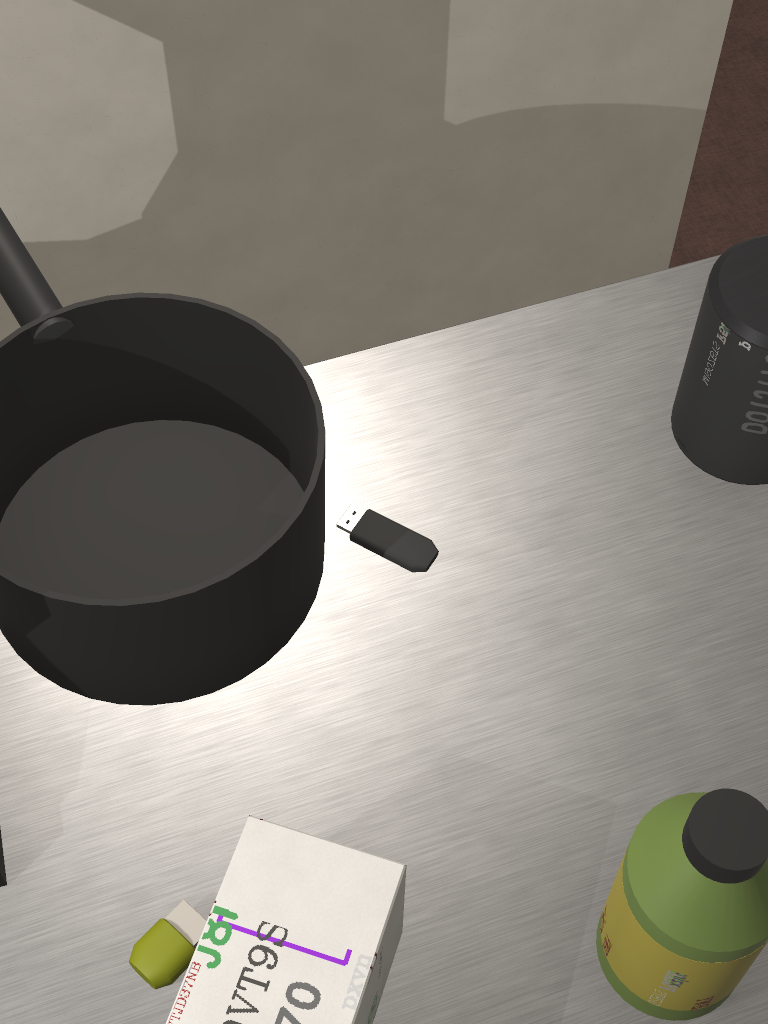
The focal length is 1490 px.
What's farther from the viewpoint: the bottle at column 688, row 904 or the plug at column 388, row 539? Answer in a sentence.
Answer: That would be the plug.
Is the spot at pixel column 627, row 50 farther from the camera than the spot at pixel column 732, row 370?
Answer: Yep
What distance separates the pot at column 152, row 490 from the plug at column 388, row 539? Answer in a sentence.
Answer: That's roughly 122 mm.
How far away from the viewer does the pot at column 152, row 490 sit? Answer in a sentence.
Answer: I'd say 746 mm.
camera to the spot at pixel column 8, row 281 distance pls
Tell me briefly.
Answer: 698 mm or so.
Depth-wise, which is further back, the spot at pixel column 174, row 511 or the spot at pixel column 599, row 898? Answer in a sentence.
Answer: The spot at pixel column 174, row 511 is the farther one.
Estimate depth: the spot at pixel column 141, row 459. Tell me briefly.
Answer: Estimated at 757 mm.
